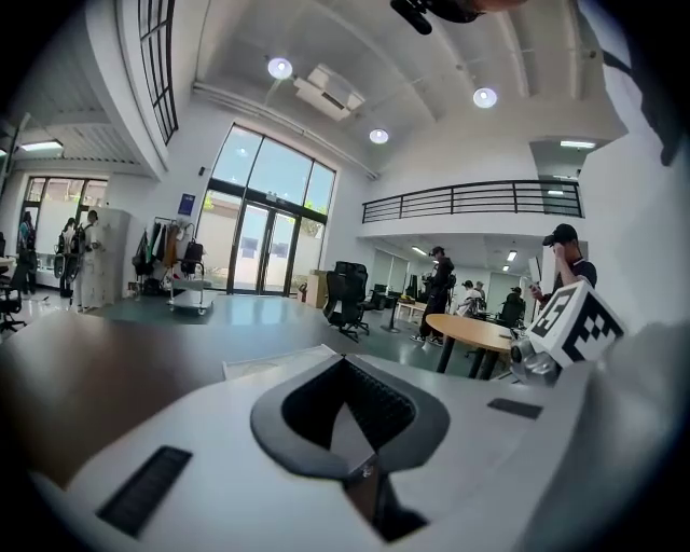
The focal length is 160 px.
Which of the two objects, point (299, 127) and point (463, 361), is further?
point (299, 127)

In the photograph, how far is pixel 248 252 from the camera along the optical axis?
3.990 m

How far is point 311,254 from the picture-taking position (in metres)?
5.213

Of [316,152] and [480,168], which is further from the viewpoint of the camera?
[316,152]

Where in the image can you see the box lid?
[270,364]

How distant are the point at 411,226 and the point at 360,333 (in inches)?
133.14

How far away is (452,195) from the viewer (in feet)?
11.820

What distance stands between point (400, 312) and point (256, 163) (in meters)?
6.486

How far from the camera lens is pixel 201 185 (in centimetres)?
271.1

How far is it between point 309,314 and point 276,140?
5091 mm

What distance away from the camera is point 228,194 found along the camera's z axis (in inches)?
132.82

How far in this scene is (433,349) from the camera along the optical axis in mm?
2649

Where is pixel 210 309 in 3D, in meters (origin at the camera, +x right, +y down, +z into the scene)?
(-2.415, 0.639, 2.457)

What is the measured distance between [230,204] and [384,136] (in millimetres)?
4654

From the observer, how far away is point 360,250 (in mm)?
6260

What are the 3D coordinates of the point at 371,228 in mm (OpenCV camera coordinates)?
(1000, -1669, 5583)

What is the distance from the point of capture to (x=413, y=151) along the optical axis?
4.432 metres

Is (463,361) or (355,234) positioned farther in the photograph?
(355,234)
